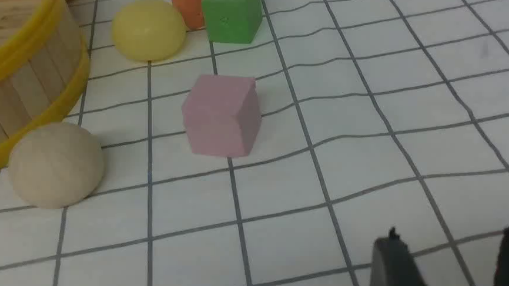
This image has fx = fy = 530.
How wide is the beige bun at pixel x=56, y=164, so I know how far to open the claw? (in millimetres)
=> 54
From the camera, how far is the pale yellow bun at pixel x=147, y=29? (in millimetres)
=> 395
